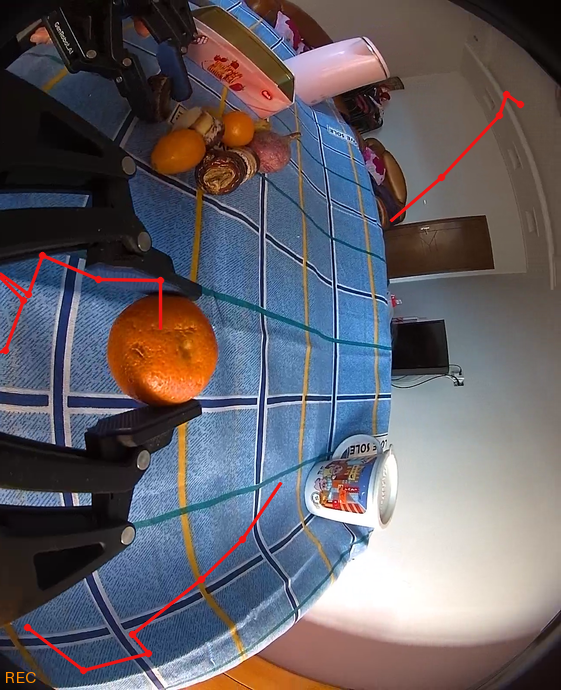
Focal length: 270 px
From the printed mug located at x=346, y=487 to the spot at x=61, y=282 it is 12.0in.
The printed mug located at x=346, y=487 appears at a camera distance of 9.9in.
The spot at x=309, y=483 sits 11.3in from the camera.
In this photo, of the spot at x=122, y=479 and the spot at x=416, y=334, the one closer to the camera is the spot at x=122, y=479.
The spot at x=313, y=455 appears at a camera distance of 12.1in.
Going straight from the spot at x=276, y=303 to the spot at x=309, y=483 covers 8.4in.
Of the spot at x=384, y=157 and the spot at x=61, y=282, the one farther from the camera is the spot at x=384, y=157.
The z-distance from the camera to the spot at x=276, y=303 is 9.8in.
